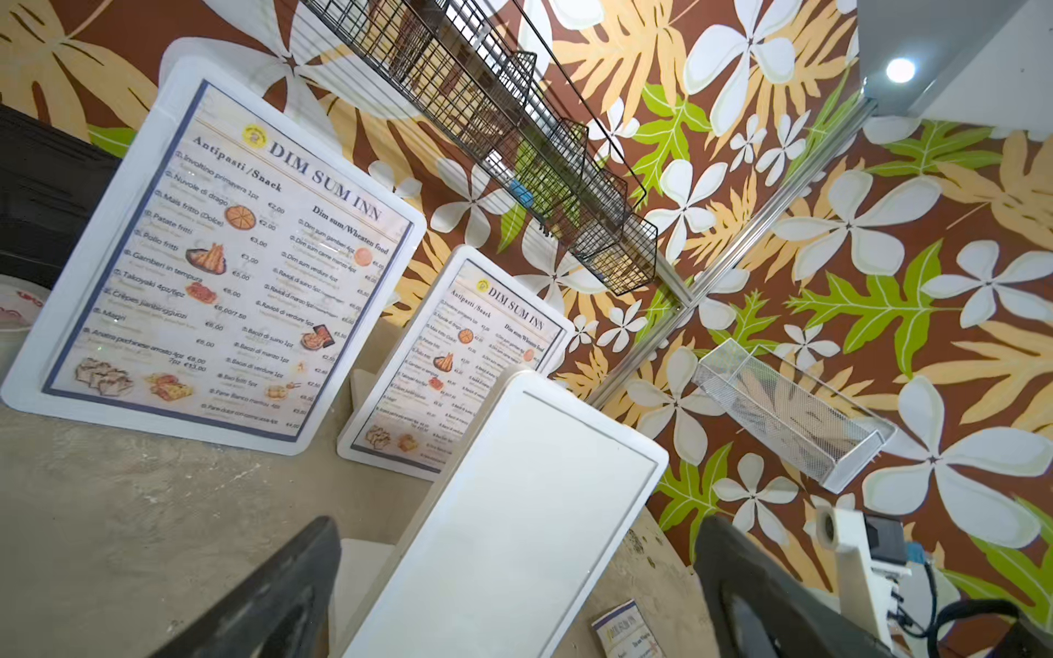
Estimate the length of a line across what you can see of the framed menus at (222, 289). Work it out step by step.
Actual size ≈ 21.9 cm
Opposite edges: (146, 430), (308, 132)
Size in pixels = √((308 - 146)² + (430 - 132)²) = 339 px
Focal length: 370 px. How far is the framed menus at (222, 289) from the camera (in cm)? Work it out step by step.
Depth = focal length · actual size / size in pixels = 370 · 21.9 / 339 = 23.9 cm
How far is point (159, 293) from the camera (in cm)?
23.0
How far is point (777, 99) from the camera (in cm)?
73.2
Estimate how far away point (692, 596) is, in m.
0.629
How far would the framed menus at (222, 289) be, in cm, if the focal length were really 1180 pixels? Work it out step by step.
Depth = focal length · actual size / size in pixels = 1180 · 21.9 / 339 = 76.2 cm
